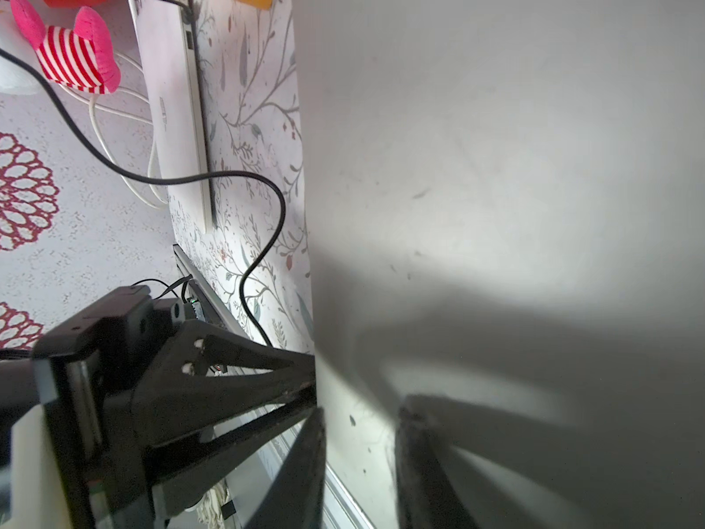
the lid at (536,183) depth:
5.0 cm
the point at (118,81) → the lid at (536,183) length:
68.1 cm
the point at (488,460) distance from the point at (601,50):
8.1 cm
front-most of the point at (496,361), the point at (118,81):
The point at (496,361)
more remote of the point at (255,223) and the point at (488,460):
The point at (255,223)
viewer distance to the point at (470,219):
6.1 cm
the point at (601,50) camera depth:
4.0 cm
